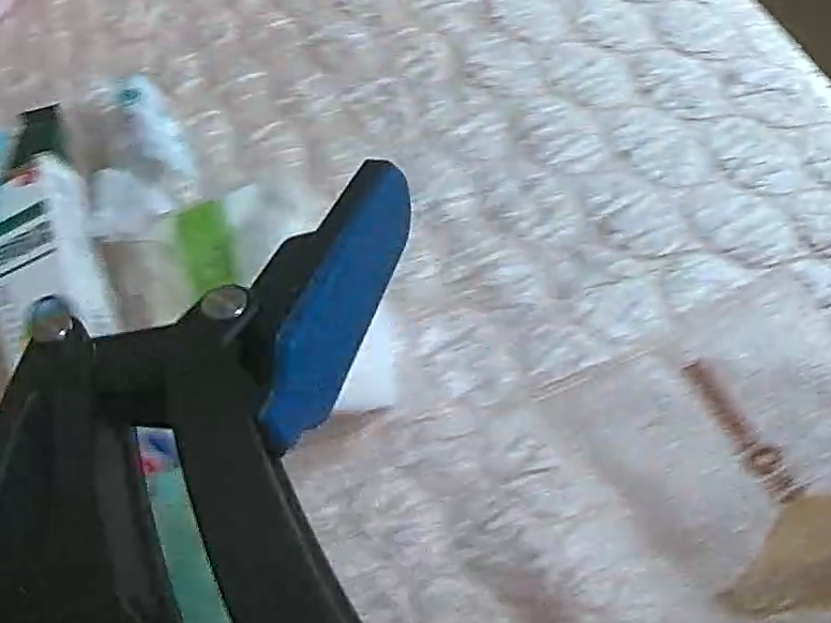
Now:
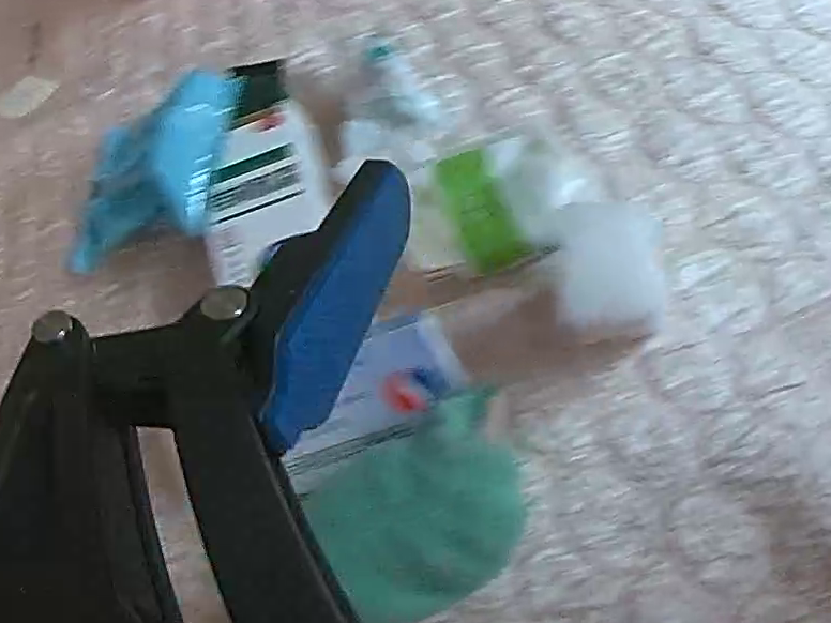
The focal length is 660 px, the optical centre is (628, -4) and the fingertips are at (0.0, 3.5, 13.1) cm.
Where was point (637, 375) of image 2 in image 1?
[376, 447]
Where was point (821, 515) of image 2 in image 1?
[576, 613]
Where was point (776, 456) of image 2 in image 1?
[526, 545]
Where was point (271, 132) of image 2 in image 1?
[30, 187]
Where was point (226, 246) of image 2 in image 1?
[4, 303]
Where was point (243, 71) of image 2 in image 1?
[29, 117]
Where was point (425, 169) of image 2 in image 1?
[166, 222]
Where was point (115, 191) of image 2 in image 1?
out of view
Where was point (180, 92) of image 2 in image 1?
out of view
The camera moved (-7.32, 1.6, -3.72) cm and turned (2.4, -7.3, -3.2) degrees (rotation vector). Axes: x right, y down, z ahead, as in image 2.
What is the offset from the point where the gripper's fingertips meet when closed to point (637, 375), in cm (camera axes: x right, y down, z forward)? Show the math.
In image 1: (376, 447)
Lens distortion: too large to triangulate
Depth by eye ~ 21.0 cm
Right of the camera ~ 0.3 cm
Down from the camera ~ 13.7 cm
From the fingertips = (right, down, depth) - fingertips = (0.3, 13.7, 21.0) - (0.0, 3.5, 13.1) = (0.3, 10.2, 7.9) cm
Between the fingers? no
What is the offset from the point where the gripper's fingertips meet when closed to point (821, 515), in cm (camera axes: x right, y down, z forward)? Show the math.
In image 1: (576, 613)
Lens distortion: too large to triangulate
Depth by eye ~ 16.5 cm
Right of the camera ~ 6.6 cm
Down from the camera ~ 17.7 cm
From the fingertips = (right, down, depth) - fingertips = (6.6, 17.7, 16.5) - (0.0, 3.5, 13.1) = (6.6, 14.2, 3.4) cm
Between the fingers? no
